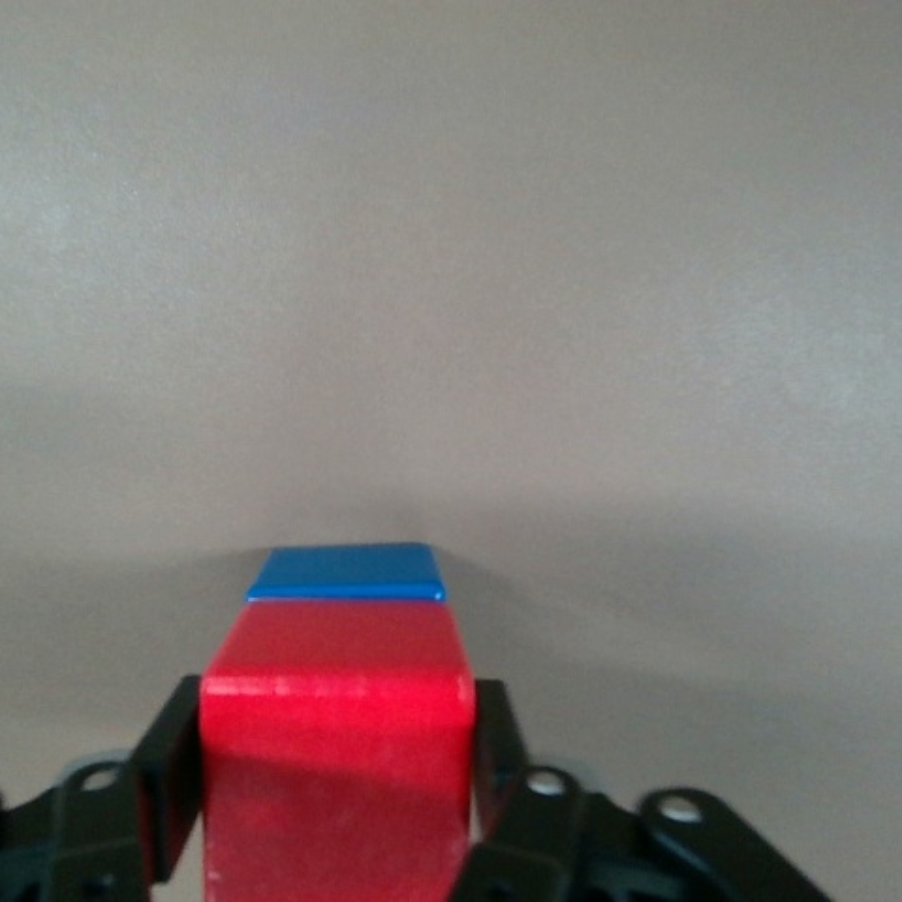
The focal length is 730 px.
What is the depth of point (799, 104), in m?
0.218
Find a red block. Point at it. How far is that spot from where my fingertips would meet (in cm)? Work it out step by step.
Where the fingertips would meet: pixel (349, 718), depth: about 16.4 cm
Red block: pixel (337, 703), depth: about 13.4 cm
Ahead = object depth - fingertip depth = 13.4 - 16.4 = -3.0 cm
Right of the fingertips: about 0.0 cm
Down from the fingertips: about -1.4 cm
Distance = sqrt(ahead^2 + right^2 + down^2) = sqrt((-3.0)^2 + 0.0^2 + (-1.4)^2) = 3.3 cm
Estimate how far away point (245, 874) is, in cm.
13.5
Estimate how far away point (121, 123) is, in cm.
21.2
